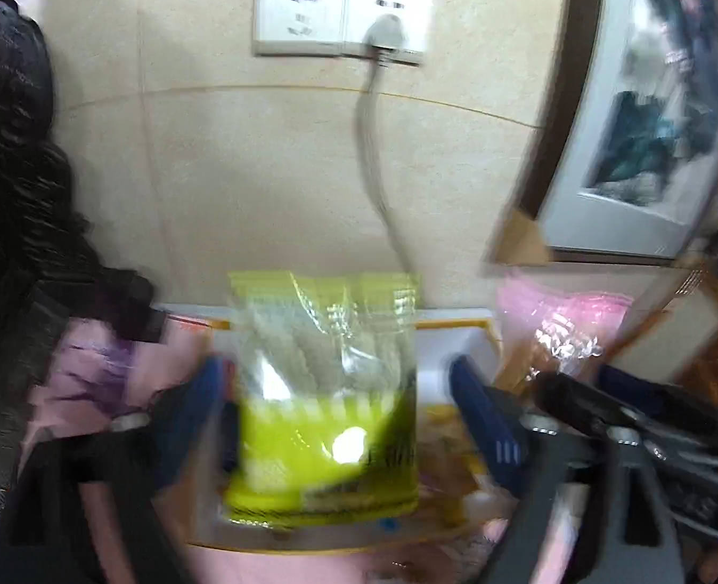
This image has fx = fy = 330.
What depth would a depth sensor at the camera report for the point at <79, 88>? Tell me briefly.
Maybe 214 millimetres.
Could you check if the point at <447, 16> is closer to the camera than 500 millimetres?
yep
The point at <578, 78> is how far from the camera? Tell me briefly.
The point at <578, 78> sits about 260 millimetres away.
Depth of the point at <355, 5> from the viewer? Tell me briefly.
Estimated at 223 millimetres.
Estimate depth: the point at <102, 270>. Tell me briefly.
I'd estimate 317 millimetres.
